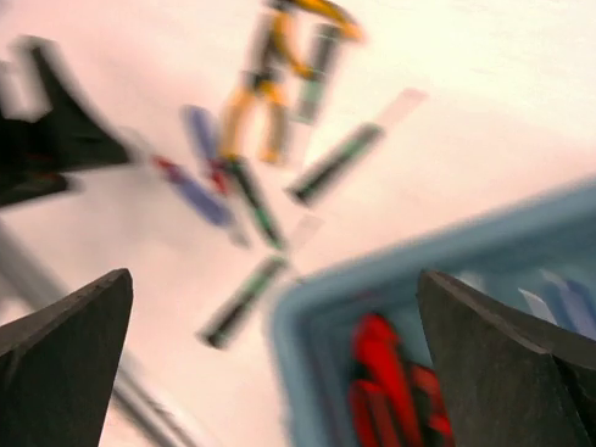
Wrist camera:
lens-to-spot at pixel [128, 437] distance: 0.429 m
depth reading for the spot at pixel [357, 149]: 0.431 m
distance from camera to the spot at pixel [165, 158]: 0.487 m
